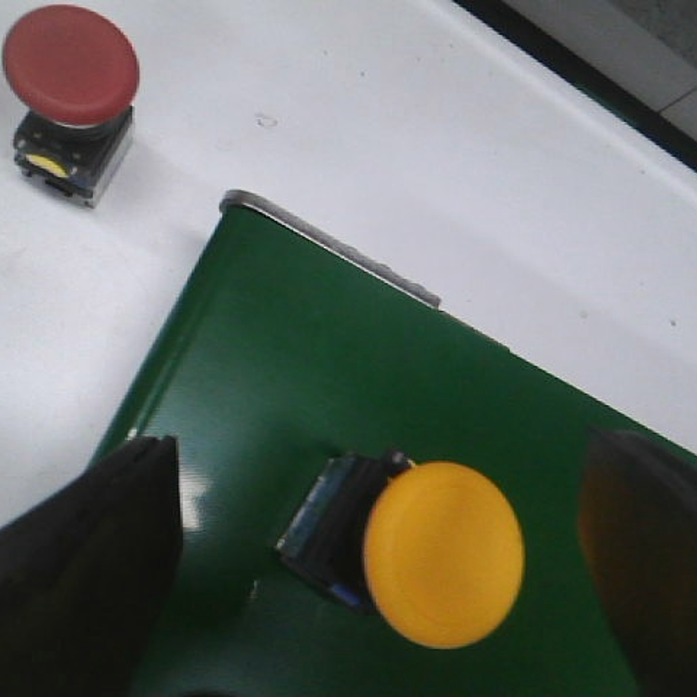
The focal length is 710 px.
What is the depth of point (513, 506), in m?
0.246
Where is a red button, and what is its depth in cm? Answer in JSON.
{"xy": [68, 58], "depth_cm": 21.4}
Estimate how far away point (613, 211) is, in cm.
37.9
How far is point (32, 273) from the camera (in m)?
0.267
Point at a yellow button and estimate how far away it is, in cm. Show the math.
Position in the image: (443, 536)
Opposite edges: (365, 554), (523, 554)
Size in the image = 523 - 365 = 158 px
True size: about 3.1 cm
Distance from the camera = focal length * true size / size in the image = 710 * 3.1 / 158 = 13.9 cm
